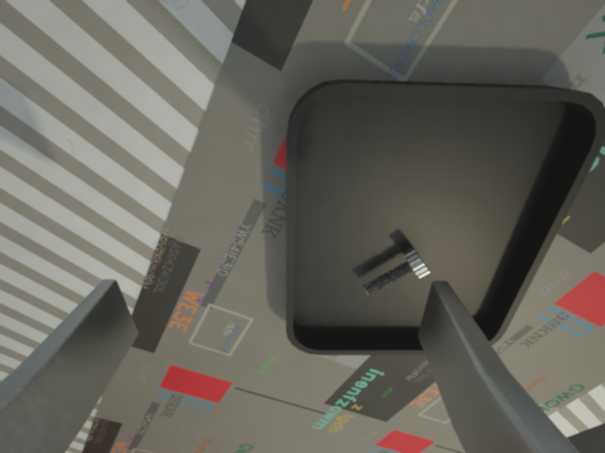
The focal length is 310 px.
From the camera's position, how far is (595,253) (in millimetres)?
155

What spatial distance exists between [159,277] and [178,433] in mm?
154

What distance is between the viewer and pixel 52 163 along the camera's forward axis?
0.418 feet

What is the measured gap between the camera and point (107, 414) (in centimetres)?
21.9

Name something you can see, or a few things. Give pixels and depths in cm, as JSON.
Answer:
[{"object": "bolt", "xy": [399, 271], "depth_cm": 14.4}, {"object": "tray", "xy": [426, 198], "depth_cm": 13.5}]

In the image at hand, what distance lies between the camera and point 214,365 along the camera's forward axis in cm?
19.4

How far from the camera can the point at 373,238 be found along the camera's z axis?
14.5cm

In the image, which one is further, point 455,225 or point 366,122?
point 455,225

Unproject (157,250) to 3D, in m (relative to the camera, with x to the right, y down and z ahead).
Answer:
(-0.071, 0.012, 0.149)

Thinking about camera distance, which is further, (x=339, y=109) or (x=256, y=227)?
(x=256, y=227)

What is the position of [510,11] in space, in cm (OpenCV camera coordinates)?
(7.1, -7.3, 10.4)

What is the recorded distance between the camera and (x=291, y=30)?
0.345 feet

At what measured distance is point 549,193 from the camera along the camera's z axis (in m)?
0.131

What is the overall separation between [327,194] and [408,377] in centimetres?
14.8

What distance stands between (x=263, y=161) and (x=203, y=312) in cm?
9.5

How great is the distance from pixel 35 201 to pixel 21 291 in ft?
0.197

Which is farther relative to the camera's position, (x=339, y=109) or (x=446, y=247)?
(x=446, y=247)

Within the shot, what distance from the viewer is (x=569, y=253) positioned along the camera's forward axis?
155mm
